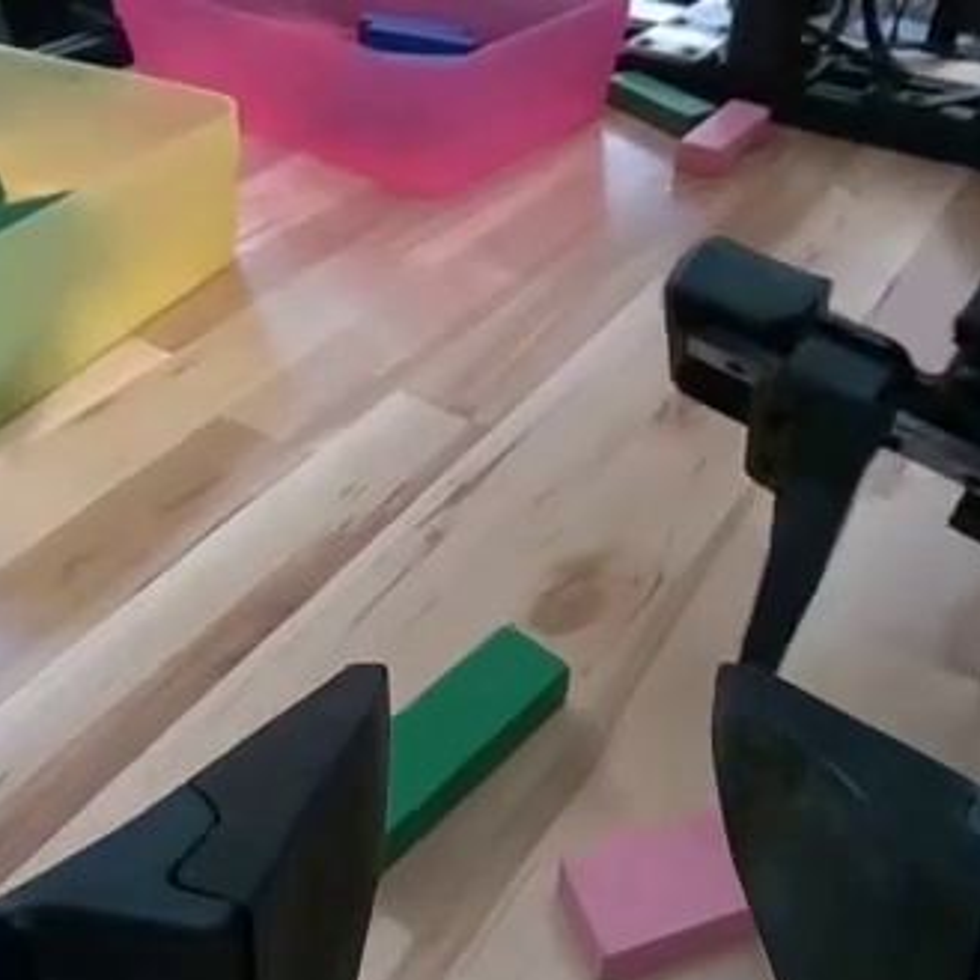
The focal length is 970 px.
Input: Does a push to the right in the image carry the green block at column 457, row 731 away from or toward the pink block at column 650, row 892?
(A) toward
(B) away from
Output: A
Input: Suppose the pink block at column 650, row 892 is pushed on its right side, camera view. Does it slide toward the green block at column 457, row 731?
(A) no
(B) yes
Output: B
